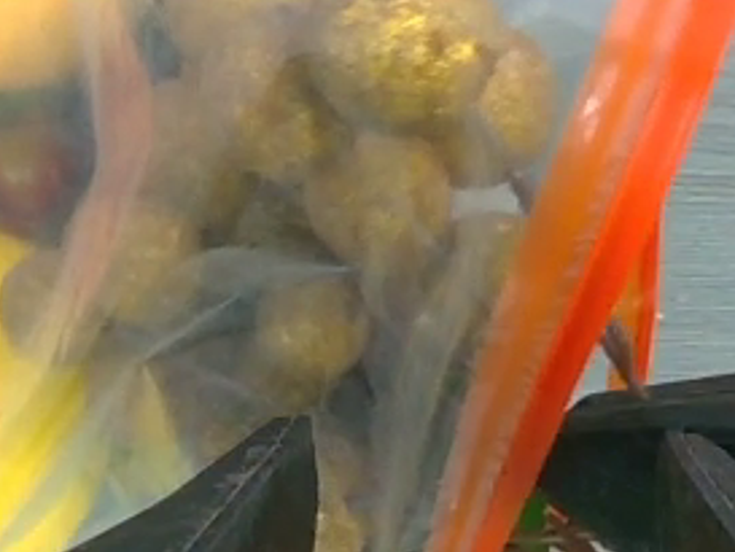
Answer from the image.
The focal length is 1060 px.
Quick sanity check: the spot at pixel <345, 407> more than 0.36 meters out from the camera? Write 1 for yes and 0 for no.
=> 0
